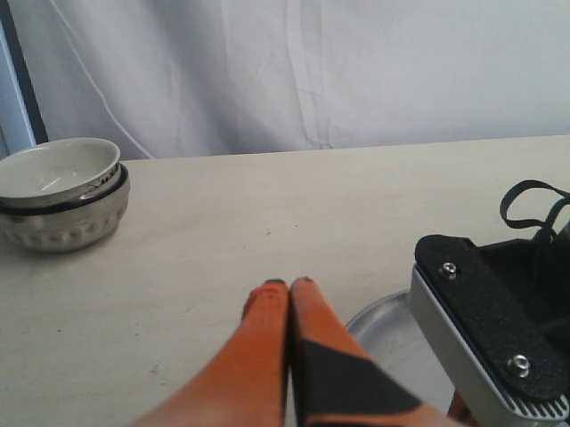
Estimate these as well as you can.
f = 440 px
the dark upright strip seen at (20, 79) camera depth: 671 millimeters.
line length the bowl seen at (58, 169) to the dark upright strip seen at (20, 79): 279 millimeters.
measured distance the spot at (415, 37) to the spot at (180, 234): 484 millimeters.
